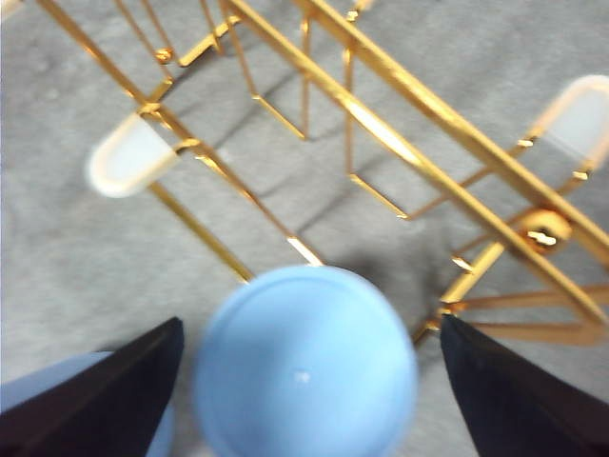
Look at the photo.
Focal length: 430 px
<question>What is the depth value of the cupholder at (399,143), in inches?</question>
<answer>The range from the camera to the cupholder at (399,143) is 3.7 in.</answer>
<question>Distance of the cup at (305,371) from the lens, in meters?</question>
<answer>The range from the camera to the cup at (305,371) is 0.127 m.</answer>
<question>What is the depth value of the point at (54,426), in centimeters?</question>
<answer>The point at (54,426) appears at a camera distance of 7.2 cm.</answer>
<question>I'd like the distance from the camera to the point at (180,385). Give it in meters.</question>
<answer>The point at (180,385) has a depth from the camera of 0.252 m.</answer>
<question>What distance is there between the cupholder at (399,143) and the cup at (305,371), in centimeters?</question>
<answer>Taking depth into account, the cupholder at (399,143) and the cup at (305,371) are 7.3 cm apart.</answer>
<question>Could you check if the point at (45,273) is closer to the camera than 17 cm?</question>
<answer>nope</answer>
